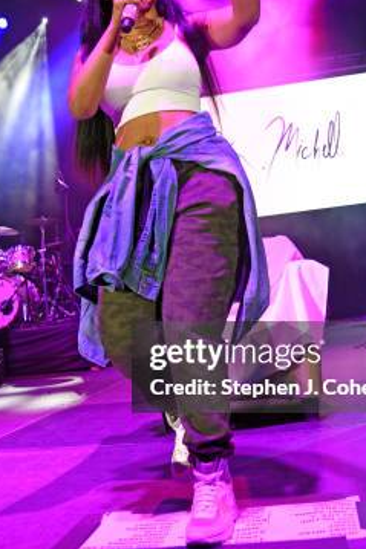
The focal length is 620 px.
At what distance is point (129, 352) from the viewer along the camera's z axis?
5.72 feet

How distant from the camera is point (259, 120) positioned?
8277 millimetres

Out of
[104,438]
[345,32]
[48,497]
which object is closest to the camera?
[48,497]

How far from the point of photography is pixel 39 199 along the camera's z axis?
30.2 feet

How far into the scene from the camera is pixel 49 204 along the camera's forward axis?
926 centimetres

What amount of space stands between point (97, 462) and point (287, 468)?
0.75 meters

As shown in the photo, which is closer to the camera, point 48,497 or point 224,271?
point 224,271

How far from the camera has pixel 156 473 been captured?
220cm

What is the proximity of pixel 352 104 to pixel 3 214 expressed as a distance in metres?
5.16

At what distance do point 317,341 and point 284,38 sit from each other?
6.93 meters

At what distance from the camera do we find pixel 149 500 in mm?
1881

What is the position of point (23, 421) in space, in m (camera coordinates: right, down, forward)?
(-0.89, 0.82, 3.62)

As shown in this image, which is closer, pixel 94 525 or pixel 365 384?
pixel 94 525

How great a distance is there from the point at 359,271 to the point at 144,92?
8008mm

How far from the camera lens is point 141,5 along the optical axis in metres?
1.53

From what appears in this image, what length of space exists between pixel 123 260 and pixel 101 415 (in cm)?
210

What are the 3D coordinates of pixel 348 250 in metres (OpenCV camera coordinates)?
(2.48, -0.37, 9.17)

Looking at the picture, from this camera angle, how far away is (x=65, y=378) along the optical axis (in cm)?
576

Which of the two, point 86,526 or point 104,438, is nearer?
point 86,526

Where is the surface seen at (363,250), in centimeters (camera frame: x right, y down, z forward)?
(269, -37, 912)

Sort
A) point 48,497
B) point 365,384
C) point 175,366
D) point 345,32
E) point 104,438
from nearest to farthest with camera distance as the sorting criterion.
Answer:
point 175,366 < point 48,497 < point 104,438 < point 365,384 < point 345,32

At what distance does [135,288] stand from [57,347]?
4856 millimetres

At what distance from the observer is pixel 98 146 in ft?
6.62
